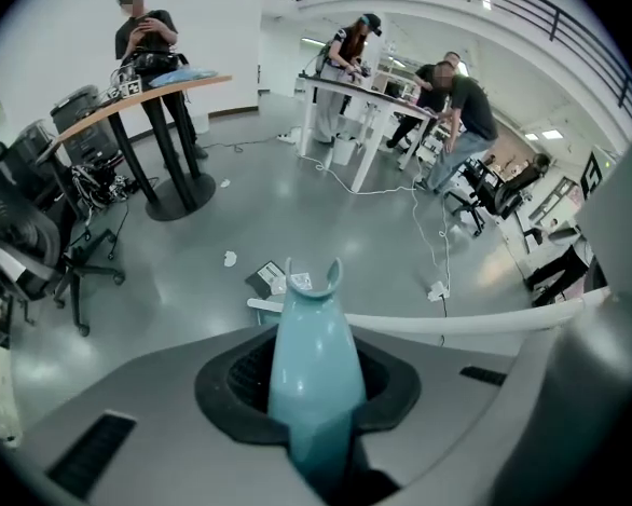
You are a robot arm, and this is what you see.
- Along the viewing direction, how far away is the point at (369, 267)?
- Somewhere near 98.0 centimeters.
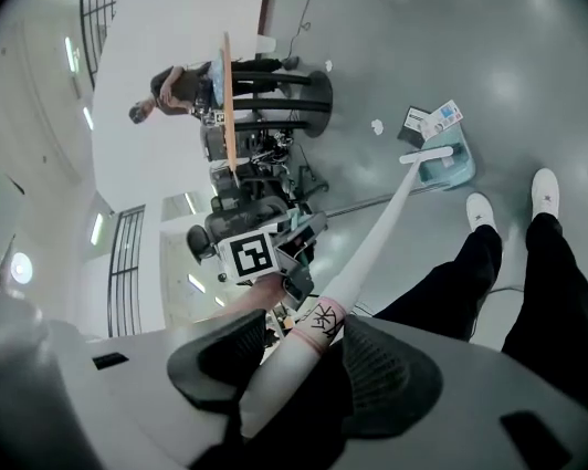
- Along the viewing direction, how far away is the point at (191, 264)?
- Somewhere near 441.7 centimeters.
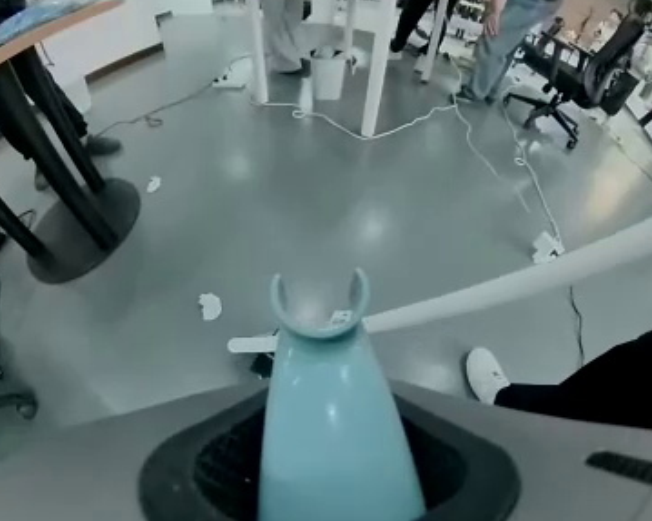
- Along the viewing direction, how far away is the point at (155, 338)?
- Somewhere near 74.6 centimeters.
